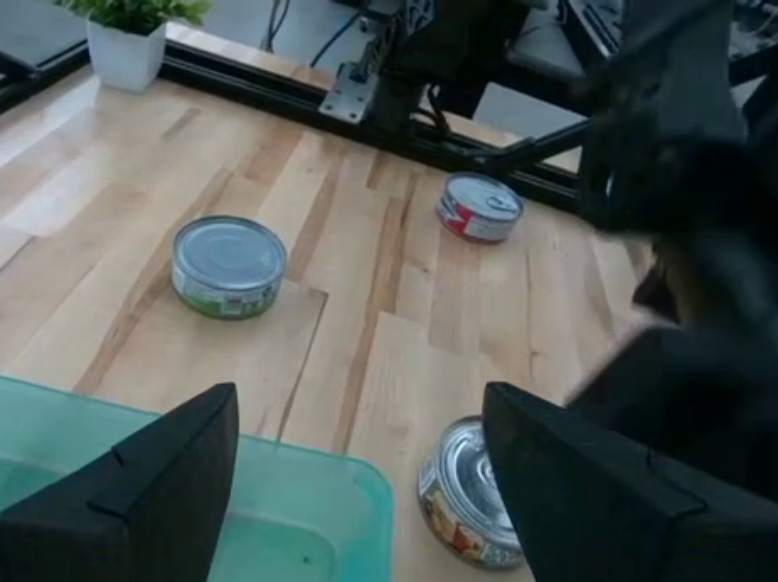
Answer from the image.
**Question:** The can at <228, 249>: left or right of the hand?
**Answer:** Left.

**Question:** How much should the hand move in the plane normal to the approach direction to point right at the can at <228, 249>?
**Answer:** Left 3.1 in; down 1.7 in.

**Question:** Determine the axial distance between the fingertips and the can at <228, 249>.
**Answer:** 12.0 in.

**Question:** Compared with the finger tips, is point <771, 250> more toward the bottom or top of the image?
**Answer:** Top.

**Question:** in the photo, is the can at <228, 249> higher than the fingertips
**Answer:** Yes.

